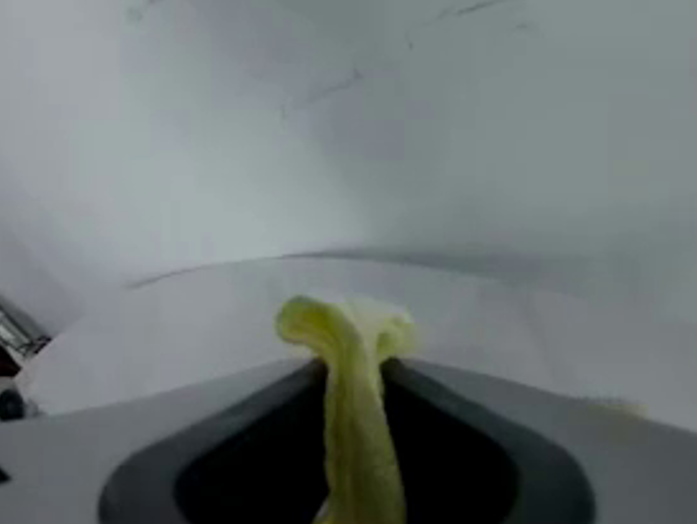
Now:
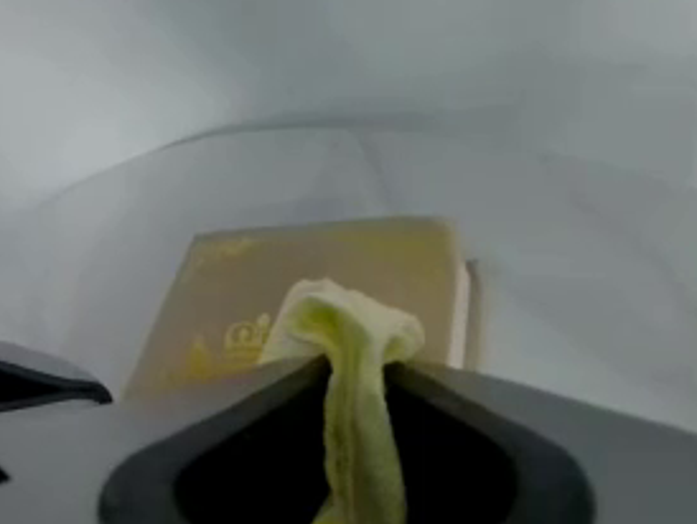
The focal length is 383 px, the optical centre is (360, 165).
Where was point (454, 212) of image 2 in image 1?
[605, 377]
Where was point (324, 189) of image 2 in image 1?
[469, 337]
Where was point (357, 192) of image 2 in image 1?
[505, 345]
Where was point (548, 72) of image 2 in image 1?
[675, 226]
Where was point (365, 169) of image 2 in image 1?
[512, 322]
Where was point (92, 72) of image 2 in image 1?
[230, 178]
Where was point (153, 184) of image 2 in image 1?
[275, 293]
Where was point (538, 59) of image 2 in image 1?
[667, 214]
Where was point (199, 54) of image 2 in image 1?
[343, 182]
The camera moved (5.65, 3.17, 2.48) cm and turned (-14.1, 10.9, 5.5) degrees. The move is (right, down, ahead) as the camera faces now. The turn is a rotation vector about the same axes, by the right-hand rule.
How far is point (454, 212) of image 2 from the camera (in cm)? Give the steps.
Match in image 1: (605, 377)
Lens distortion: too large to triangulate
Estimated depth ≈ 19.4 cm
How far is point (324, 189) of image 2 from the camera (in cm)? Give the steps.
Match in image 1: (469, 337)
Lens distortion: too large to triangulate
Estimated depth ≈ 25.1 cm
